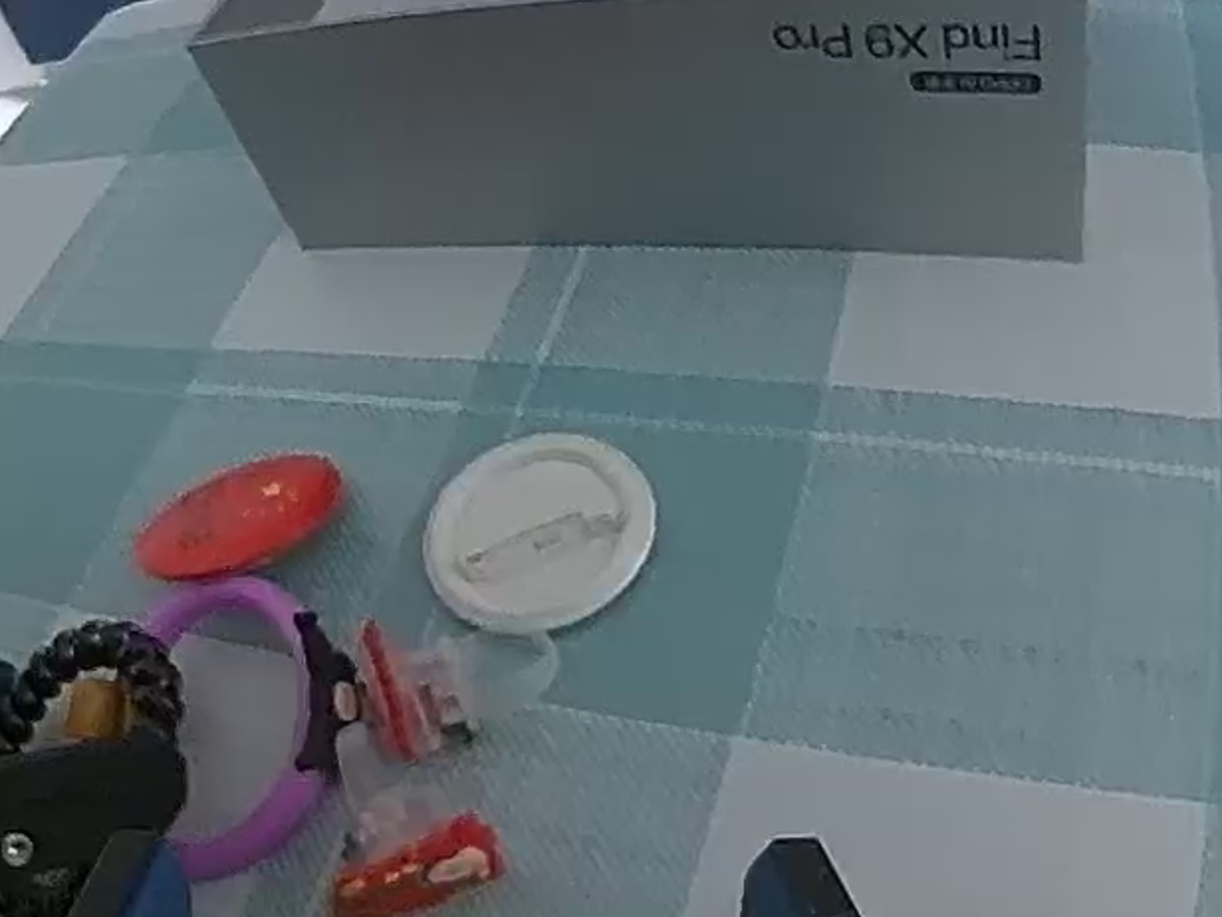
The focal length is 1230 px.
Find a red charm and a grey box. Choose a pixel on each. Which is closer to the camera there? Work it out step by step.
Red charm: at (266, 503), depth ~ 23.6 cm
Grey box: at (786, 10), depth ~ 19.4 cm
Compare the depths: 19.4 < 23.6
Closer: grey box
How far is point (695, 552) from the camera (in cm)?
20.9
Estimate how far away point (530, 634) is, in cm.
20.8
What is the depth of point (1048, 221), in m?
0.21
